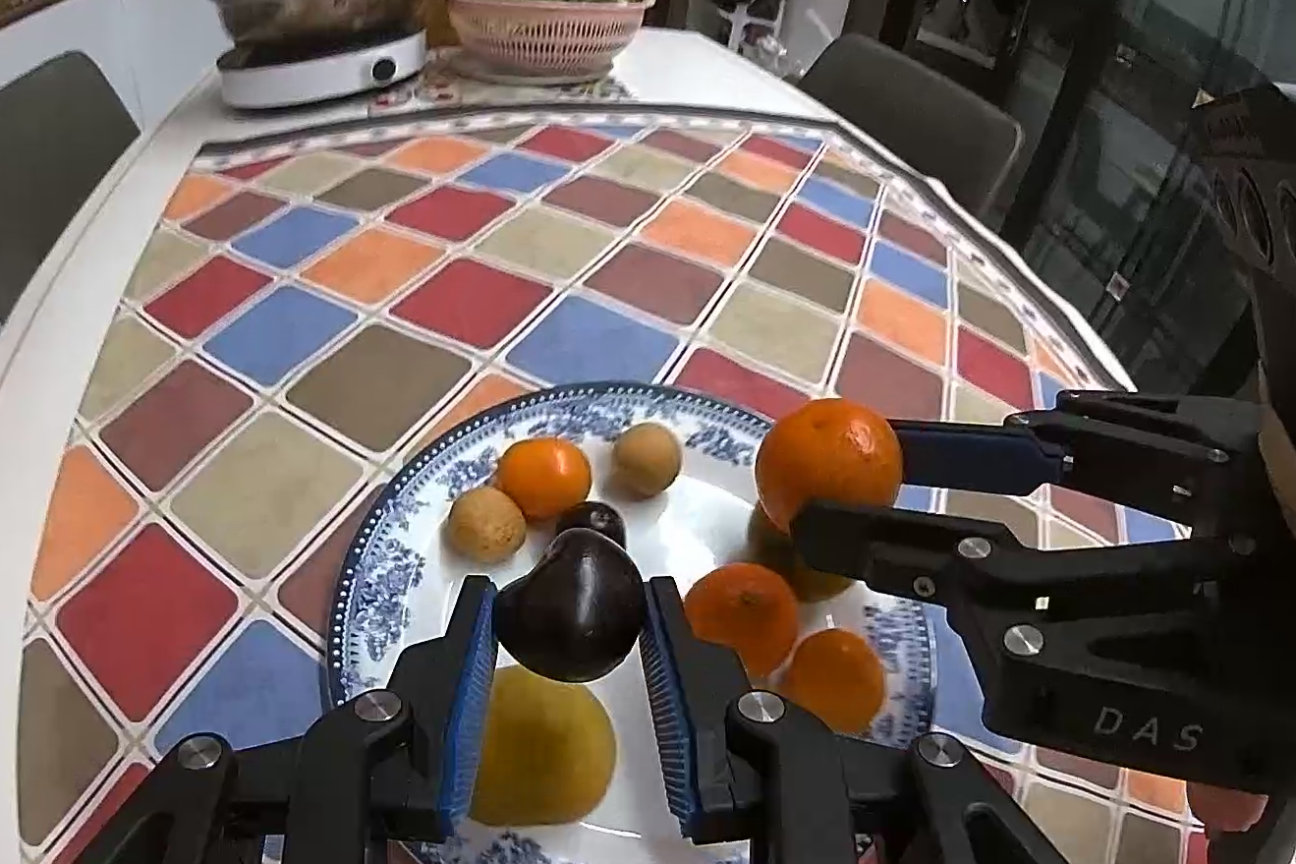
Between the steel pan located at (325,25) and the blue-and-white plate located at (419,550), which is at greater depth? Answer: steel pan
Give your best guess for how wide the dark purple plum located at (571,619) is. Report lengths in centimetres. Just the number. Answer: 3.0
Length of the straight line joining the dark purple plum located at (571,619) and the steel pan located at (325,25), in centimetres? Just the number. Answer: 63.6
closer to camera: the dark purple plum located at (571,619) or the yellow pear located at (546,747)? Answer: dark purple plum
